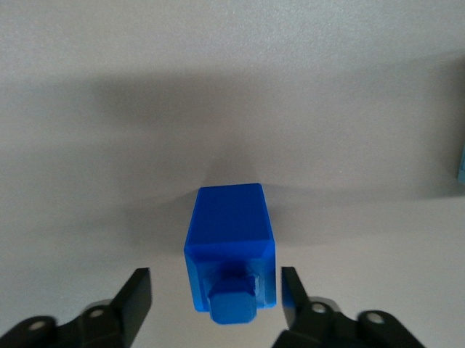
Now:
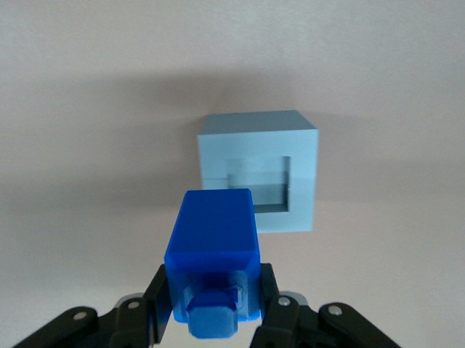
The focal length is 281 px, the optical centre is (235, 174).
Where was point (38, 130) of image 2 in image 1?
[195, 91]
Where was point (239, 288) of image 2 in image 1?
moved
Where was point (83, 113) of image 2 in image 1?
[276, 57]
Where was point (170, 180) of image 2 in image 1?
[390, 166]
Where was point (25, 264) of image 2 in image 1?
hidden
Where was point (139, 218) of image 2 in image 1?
[328, 228]
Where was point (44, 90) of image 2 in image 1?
[217, 18]
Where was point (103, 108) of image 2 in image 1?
[311, 47]
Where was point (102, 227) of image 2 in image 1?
hidden
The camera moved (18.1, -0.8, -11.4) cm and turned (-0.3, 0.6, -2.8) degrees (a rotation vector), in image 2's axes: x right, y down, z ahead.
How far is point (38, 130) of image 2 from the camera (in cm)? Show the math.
In image 1: (195, 91)
Lens distortion: small
Without the rotation = (195, 91) rotated by (0.3, -0.6, 2.8) degrees = (196, 87)
Disparity in x = 196 - 38 = 158 px
Pixels from centre = 196 - 235 = -39 px
Depth = (focal length * move right - pixels from centre * move ahead) / disparity = (281 * 18.1 - (-39) * (-11.4)) / 158 = (5086.1 - 444.6) / 158 = 4641.5 / 158 = 29.4 cm
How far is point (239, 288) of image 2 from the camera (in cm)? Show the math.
In image 1: it moved, so can't triangulate
Depth by eye ≈ 13.2 cm
